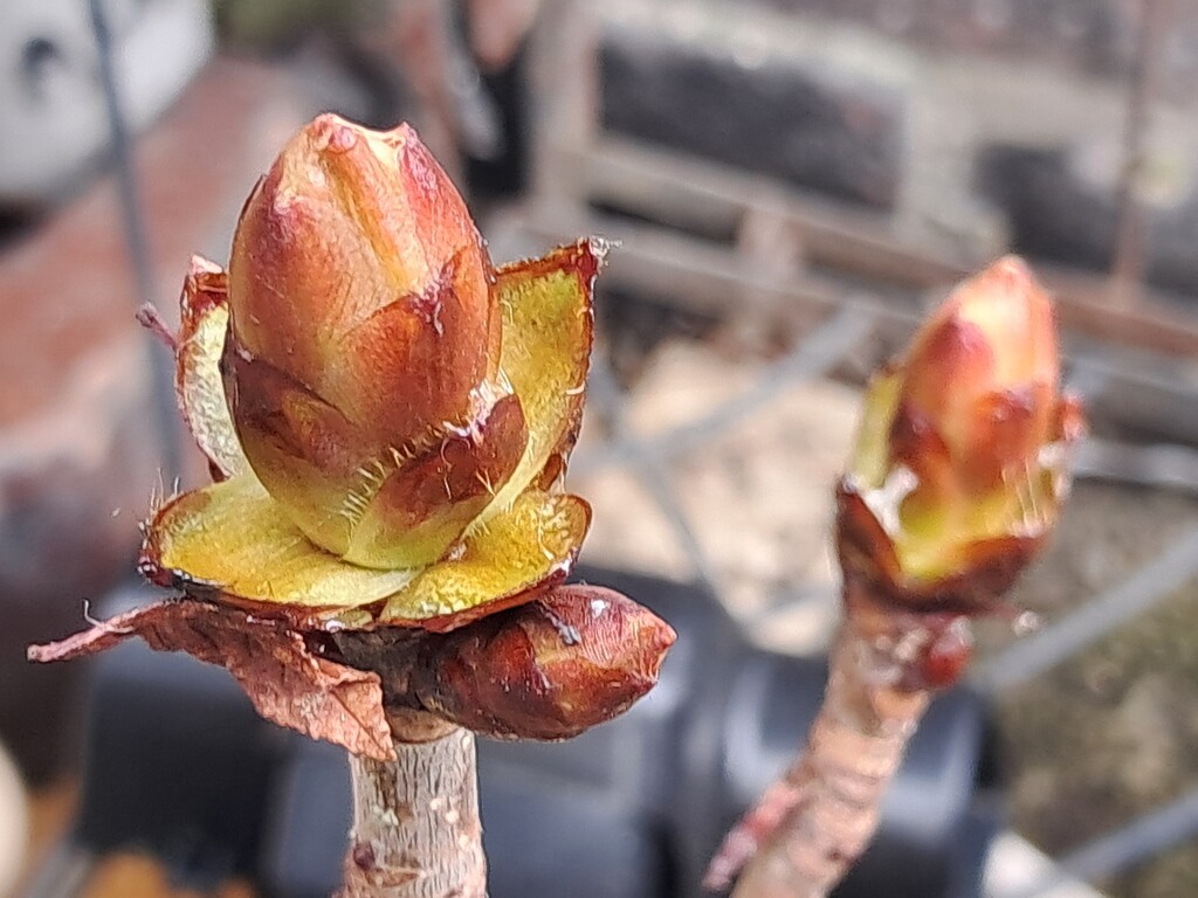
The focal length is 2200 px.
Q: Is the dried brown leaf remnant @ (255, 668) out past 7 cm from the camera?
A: Yes
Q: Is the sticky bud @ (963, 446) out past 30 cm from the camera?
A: No
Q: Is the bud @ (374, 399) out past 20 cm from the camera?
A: No
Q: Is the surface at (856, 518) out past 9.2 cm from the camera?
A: Yes
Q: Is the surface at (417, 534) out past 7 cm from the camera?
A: Yes
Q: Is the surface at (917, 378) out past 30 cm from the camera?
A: No
